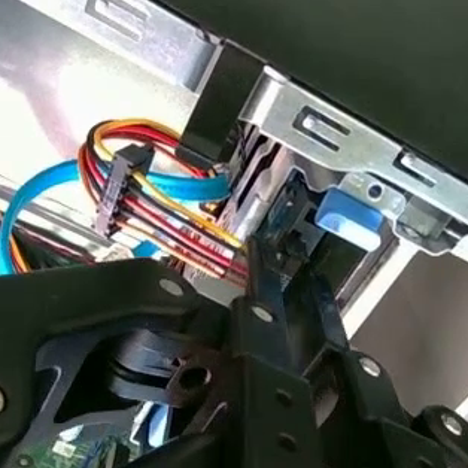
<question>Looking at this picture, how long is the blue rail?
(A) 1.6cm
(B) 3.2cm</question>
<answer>A</answer>
